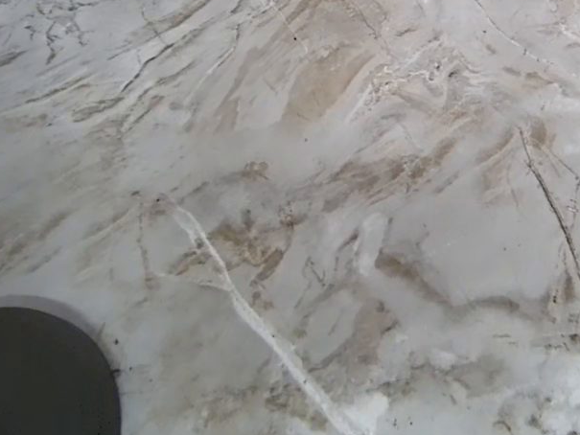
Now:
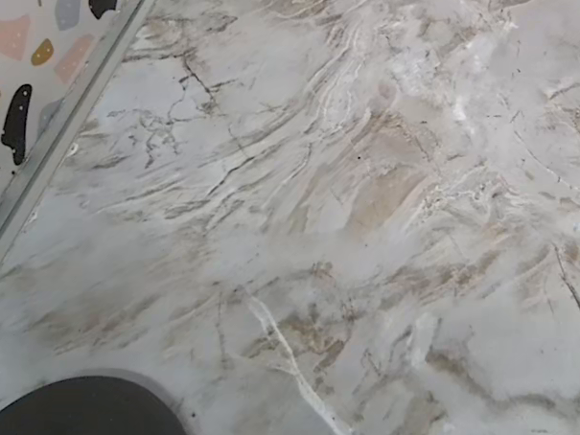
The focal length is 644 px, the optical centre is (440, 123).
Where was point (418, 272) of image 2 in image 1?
[365, 167]
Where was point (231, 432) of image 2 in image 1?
[159, 358]
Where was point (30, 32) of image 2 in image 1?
out of view
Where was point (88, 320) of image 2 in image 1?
out of view
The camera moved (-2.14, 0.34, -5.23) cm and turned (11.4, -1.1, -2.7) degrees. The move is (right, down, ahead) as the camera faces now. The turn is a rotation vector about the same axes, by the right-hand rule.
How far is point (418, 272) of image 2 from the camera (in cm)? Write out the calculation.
In image 1: (365, 167)
Lens distortion: small, but non-square pixels can throw off triangulation
Depth by eye ≈ 36.7 cm
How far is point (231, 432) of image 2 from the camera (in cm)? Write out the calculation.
In image 1: (159, 358)
Lens distortion: small, but non-square pixels can throw off triangulation
Depth by eye ≈ 31.1 cm
